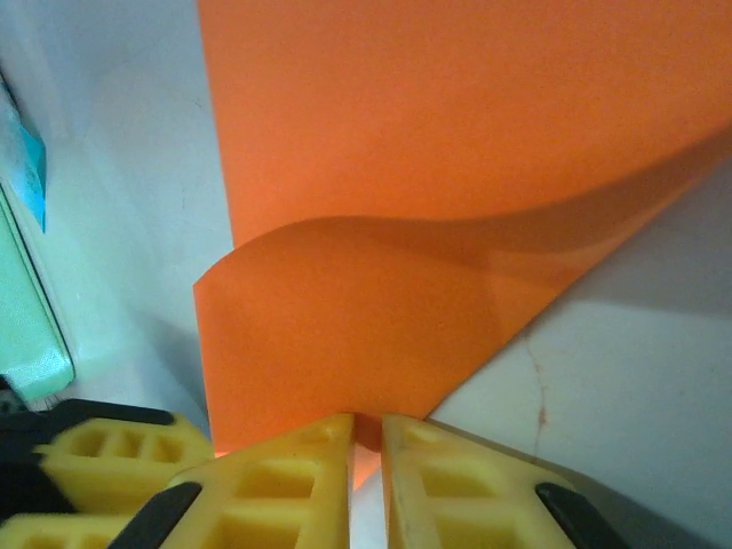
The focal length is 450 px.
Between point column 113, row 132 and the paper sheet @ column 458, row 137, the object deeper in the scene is point column 113, row 132.
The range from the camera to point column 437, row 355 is 7.9 cm.
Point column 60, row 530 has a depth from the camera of 11.8 cm.
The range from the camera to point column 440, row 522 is 5.7 cm.
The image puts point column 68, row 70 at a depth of 17.7 cm.
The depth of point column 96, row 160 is 18.5 cm.
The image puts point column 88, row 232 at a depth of 22.6 cm.
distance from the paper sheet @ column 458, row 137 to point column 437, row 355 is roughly 3.7 cm
